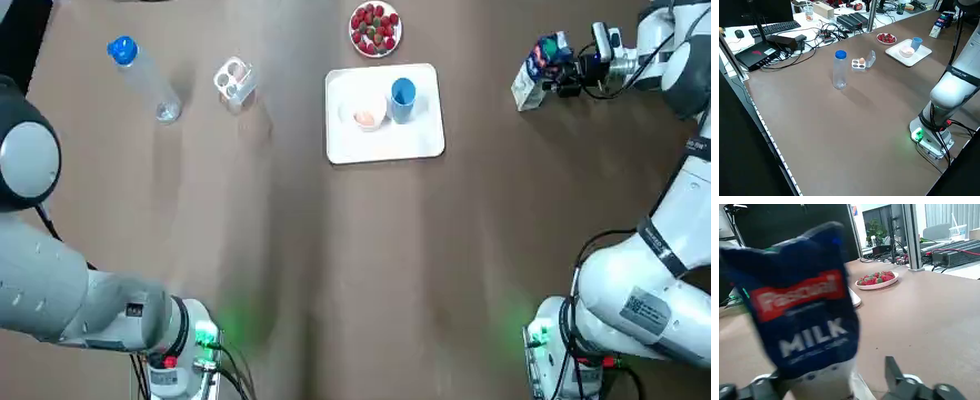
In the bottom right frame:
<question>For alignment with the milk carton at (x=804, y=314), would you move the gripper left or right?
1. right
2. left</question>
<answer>2</answer>
